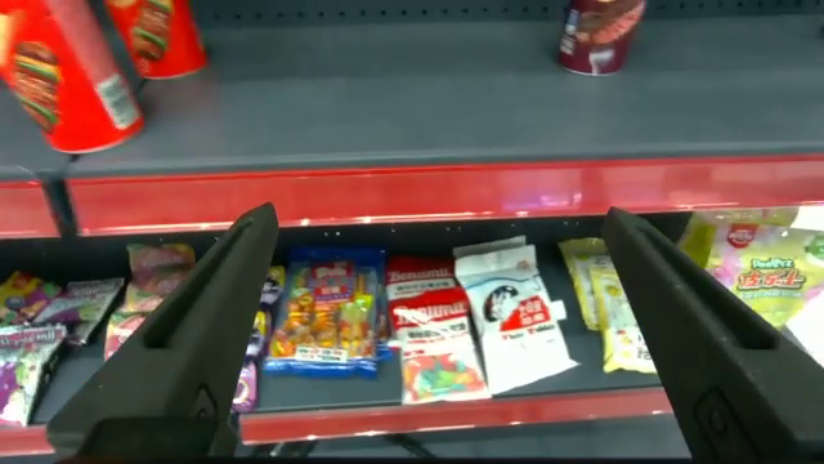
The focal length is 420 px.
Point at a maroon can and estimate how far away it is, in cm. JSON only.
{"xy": [601, 19], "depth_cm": 37.2}
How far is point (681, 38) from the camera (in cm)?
48.3
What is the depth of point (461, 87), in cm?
38.9
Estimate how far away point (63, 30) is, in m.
0.27
